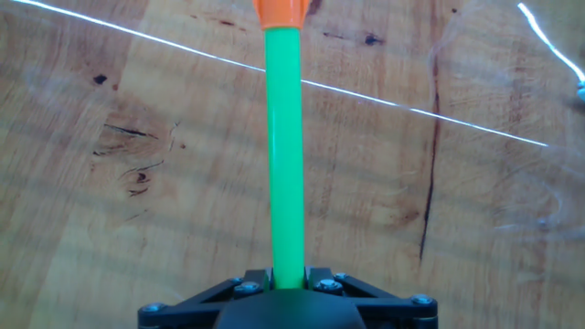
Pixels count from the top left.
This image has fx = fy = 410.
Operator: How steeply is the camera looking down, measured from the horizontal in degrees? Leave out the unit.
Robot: 77
